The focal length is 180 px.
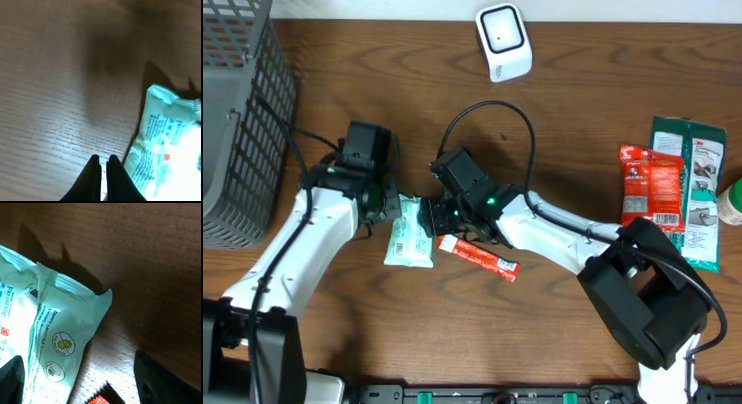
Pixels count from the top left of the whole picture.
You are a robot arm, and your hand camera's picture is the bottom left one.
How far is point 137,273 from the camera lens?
102 millimetres

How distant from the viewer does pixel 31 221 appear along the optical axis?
11.9 cm

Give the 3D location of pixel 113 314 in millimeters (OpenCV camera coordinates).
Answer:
(7, 7, 109)

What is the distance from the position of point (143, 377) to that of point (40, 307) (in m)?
0.06

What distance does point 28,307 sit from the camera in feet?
0.30

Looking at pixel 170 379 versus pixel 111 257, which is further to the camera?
pixel 111 257

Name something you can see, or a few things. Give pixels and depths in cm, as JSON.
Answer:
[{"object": "mint packet", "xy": [40, 342], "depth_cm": 9.2}]

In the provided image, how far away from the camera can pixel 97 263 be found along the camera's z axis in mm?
108

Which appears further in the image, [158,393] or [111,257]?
[111,257]

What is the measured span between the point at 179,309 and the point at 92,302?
44mm

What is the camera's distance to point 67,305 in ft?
0.30

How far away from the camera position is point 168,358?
0.10 meters

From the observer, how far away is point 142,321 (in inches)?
4.09

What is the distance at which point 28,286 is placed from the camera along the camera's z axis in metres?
0.10

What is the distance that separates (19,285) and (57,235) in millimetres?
43

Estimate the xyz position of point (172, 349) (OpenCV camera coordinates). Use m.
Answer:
(0.037, 0.024, 0.101)

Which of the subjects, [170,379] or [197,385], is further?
[197,385]

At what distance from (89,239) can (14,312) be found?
61 millimetres
